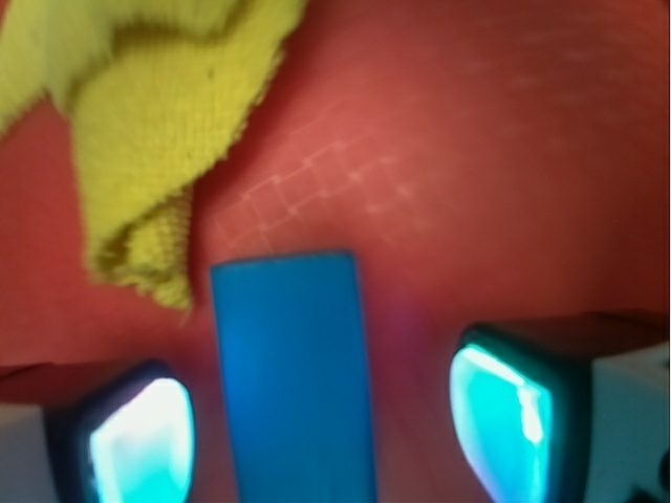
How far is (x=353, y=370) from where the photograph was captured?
3.05 inches

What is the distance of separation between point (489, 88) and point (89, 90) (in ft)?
0.328

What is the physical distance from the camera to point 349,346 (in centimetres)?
7.6

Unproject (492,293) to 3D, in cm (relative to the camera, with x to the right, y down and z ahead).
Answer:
(4.4, 1.0, 8.7)

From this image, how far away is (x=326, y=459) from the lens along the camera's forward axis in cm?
8.0

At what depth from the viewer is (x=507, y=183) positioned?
8.6 cm

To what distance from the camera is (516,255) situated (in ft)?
0.284

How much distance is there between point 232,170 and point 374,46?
0.048 metres

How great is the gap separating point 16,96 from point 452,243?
0.429 ft

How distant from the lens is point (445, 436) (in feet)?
0.296

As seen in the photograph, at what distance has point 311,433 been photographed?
8.0 cm

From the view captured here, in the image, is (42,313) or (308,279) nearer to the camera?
(308,279)

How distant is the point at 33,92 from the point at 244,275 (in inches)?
3.38

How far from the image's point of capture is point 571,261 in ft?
0.280

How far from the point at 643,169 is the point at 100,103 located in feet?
0.459

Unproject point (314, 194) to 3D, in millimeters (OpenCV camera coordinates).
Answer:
(-1, -16, 89)

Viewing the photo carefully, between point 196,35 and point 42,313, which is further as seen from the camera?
point 42,313

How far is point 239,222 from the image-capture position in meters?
0.090

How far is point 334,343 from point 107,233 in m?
0.061

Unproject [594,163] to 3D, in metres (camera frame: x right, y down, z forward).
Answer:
(0.072, -0.024, 0.084)
